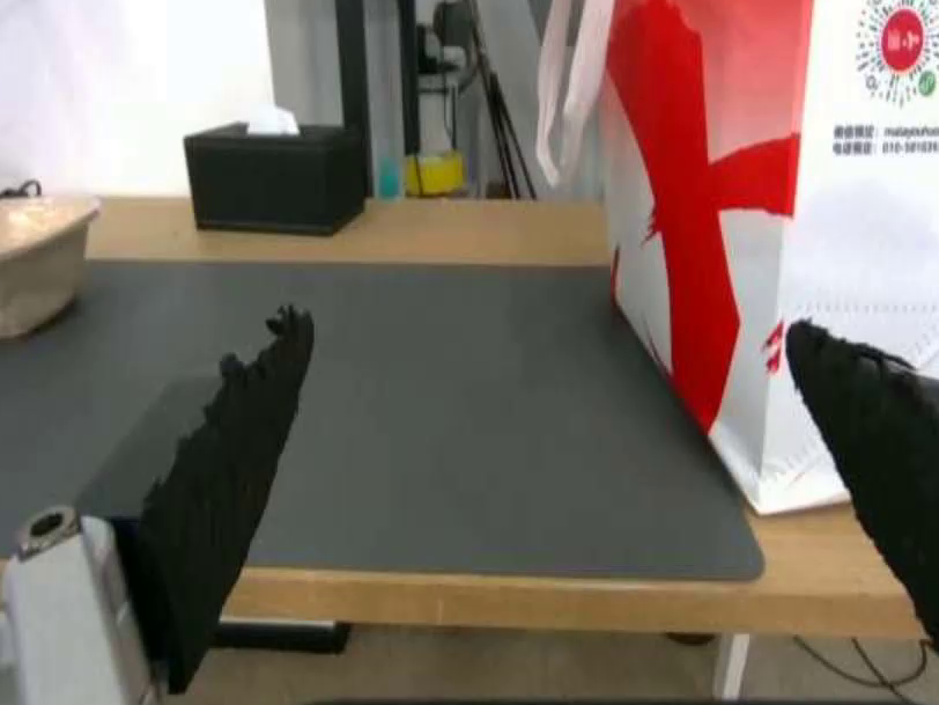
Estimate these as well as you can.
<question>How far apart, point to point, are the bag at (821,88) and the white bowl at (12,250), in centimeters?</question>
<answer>58.0 centimeters</answer>
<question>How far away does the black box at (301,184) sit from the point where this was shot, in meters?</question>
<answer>0.723 meters</answer>
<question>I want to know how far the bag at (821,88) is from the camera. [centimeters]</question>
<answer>27.0 centimeters</answer>
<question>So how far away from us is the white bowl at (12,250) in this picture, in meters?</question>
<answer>0.446 meters</answer>
